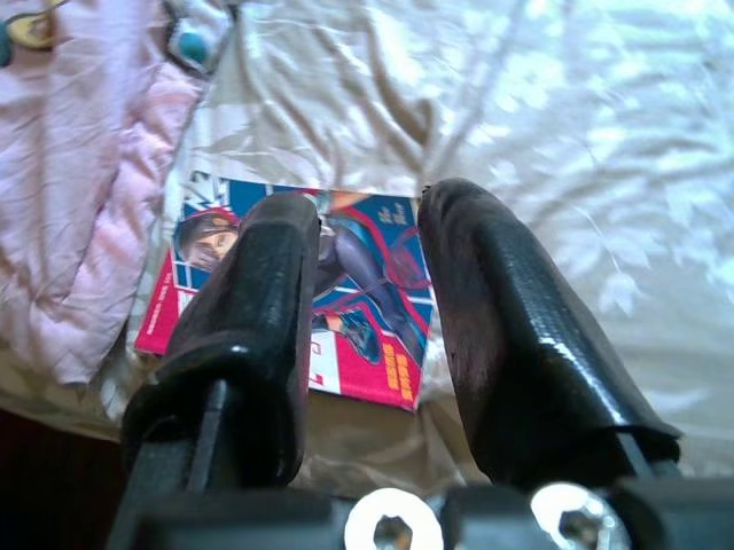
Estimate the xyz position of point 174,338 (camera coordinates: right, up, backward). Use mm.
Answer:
(-31, -11, -75)

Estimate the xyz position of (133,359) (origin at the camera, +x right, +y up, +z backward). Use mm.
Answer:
(-178, -68, -352)

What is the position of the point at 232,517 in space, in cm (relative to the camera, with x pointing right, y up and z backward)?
(-1.4, -2.7, -5.0)

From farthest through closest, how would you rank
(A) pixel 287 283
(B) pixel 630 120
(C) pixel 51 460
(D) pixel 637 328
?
(C) pixel 51 460 → (B) pixel 630 120 → (D) pixel 637 328 → (A) pixel 287 283

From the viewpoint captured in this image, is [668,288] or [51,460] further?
[51,460]

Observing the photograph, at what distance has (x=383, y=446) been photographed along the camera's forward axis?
316mm

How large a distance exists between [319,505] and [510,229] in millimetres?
46

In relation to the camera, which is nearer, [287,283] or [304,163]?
[287,283]

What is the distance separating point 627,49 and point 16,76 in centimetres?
53.8

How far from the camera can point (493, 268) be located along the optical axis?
0.065 meters

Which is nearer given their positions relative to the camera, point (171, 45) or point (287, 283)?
point (287, 283)

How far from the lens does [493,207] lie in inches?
2.92

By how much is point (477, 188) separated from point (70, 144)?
15.24 inches

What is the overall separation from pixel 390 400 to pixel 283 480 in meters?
0.225

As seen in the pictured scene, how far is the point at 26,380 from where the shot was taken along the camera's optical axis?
382mm

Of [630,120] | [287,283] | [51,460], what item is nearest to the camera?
[287,283]

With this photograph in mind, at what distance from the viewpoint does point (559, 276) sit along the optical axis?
2.58 inches

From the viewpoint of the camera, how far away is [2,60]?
41.1 centimetres

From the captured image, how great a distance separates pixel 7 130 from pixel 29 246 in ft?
0.368

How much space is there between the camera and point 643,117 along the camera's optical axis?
1.216 feet

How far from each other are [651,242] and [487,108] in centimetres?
16.7

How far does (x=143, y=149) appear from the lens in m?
0.394

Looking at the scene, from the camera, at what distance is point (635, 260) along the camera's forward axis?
13.04 inches
